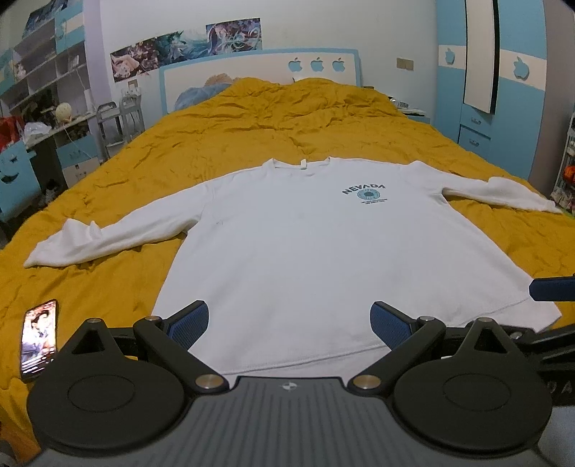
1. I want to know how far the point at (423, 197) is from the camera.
Somewhere near 49.9 centimetres.
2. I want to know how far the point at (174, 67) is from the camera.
Somewhere near 165.9 centimetres.
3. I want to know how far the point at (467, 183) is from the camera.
Somewhere near 53.9 centimetres.
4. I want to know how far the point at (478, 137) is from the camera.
Somewhere near 149.1 centimetres.
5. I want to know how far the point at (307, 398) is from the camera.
Somewhere near 5.6 centimetres.
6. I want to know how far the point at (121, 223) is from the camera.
Somewhere near 47.4 centimetres.
